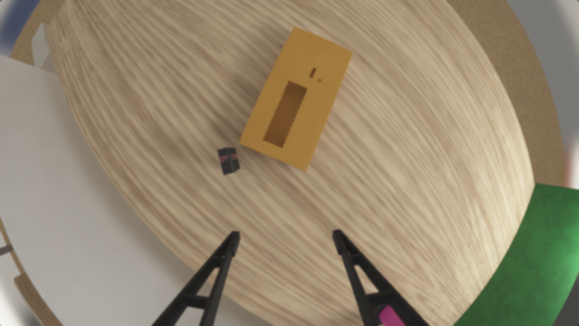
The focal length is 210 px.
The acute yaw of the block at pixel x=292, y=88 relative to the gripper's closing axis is 67 degrees.
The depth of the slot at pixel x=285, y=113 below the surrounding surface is 2.1 cm.
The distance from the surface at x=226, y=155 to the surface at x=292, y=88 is 14.8 cm.
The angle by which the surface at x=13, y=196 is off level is 90 degrees.
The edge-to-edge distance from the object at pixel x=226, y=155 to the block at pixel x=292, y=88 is 1.1 cm.
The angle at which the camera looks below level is 85 degrees.
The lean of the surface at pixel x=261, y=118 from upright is 90 degrees.
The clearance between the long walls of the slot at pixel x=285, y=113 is 3.1 cm.
